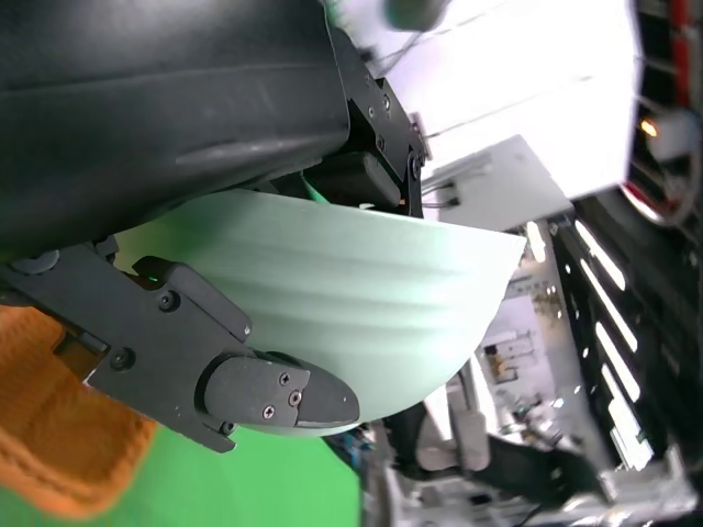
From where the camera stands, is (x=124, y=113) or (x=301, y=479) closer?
(x=124, y=113)

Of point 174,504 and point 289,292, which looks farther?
point 174,504

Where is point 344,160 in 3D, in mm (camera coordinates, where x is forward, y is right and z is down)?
(140, -5, -34)

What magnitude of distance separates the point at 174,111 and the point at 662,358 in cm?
555.4

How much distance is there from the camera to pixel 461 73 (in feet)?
5.774

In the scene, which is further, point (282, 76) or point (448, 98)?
point (448, 98)

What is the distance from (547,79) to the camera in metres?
1.761

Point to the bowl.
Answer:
(352, 318)

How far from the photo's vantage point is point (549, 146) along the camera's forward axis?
195.7 centimetres

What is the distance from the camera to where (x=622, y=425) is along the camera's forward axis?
471.3cm

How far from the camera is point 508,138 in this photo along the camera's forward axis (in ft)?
4.738

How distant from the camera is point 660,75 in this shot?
105.26 inches

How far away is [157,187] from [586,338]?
5714 millimetres

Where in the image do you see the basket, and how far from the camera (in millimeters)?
(66, 450), 245 millimeters

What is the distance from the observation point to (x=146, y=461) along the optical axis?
373mm

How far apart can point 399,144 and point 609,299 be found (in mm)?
5359

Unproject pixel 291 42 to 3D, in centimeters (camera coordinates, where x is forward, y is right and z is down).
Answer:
(8.8, -1.4, -4.6)

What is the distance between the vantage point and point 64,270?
3.09 inches

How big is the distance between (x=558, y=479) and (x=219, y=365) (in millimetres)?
2066
